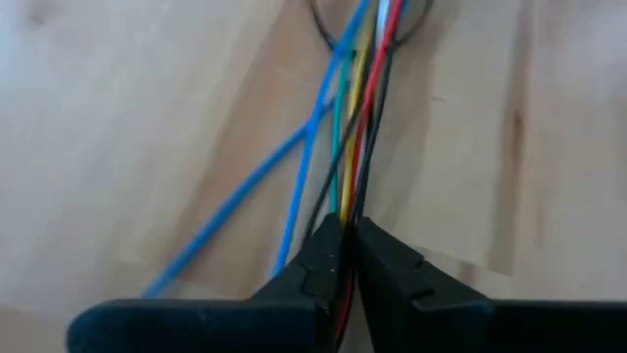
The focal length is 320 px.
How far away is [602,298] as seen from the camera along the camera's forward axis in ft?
0.322

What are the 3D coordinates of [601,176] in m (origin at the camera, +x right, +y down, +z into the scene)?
(0.098, -0.001, 0.108)

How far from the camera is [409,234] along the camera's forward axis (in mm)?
93

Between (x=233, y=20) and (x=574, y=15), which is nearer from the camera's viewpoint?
(x=233, y=20)

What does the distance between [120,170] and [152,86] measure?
0.025m

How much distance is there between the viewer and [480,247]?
95mm

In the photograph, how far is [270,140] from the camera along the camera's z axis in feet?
0.302

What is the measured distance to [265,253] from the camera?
0.279ft

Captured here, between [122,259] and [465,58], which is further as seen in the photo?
[465,58]

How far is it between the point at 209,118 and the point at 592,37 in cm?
14.6

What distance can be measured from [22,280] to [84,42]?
0.213 feet

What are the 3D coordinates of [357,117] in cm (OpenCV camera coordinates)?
(1.3, -1.9, 9.9)

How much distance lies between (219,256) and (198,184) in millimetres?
20

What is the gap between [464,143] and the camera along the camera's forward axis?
10.3cm

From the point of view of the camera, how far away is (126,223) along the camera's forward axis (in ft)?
0.265

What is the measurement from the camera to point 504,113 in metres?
0.108

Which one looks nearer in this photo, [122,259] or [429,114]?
[122,259]
